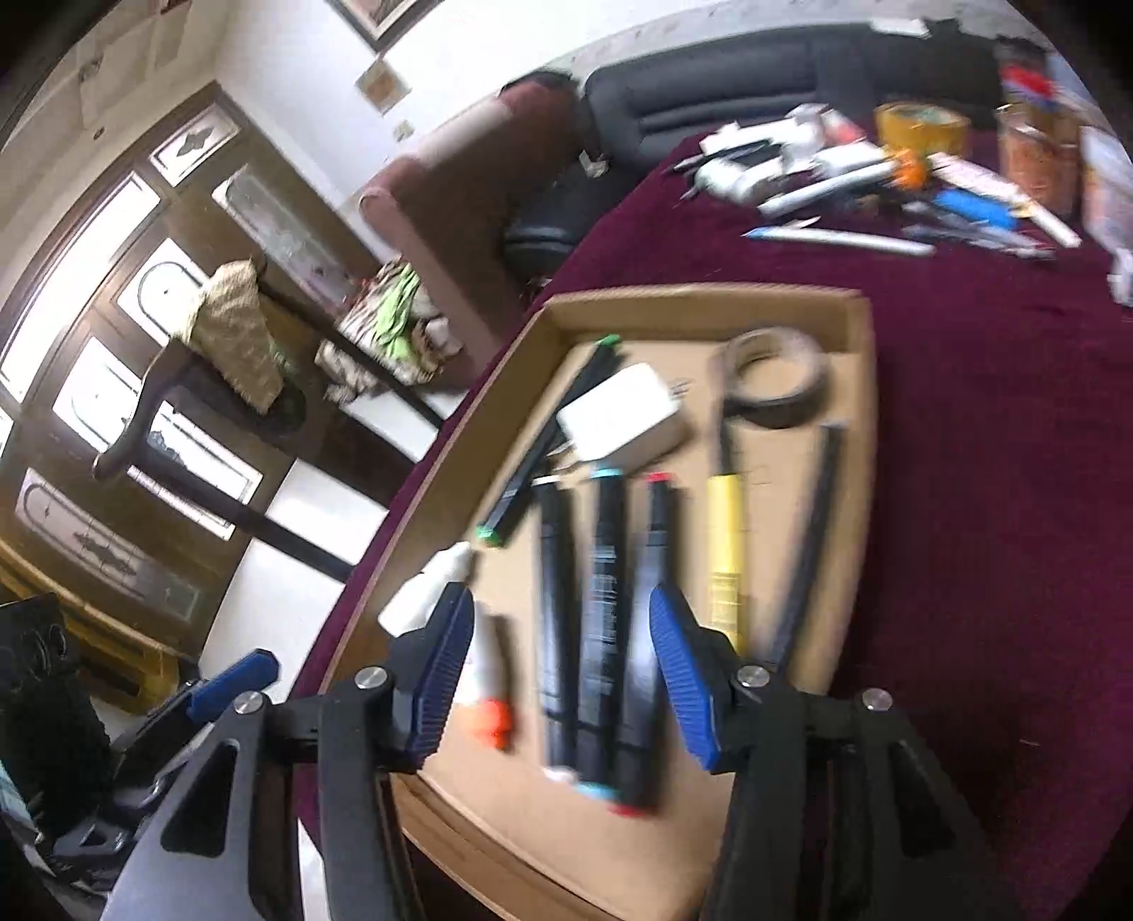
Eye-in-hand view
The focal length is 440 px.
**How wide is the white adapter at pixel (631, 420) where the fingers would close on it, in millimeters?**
Approximately 55 millimeters.

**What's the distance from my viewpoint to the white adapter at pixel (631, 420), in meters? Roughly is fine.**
Approximately 0.21 meters.

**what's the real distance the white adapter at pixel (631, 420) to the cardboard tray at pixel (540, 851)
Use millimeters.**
Approximately 204 millimeters.

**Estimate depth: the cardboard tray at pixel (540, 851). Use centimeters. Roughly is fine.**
Approximately 13 centimeters.

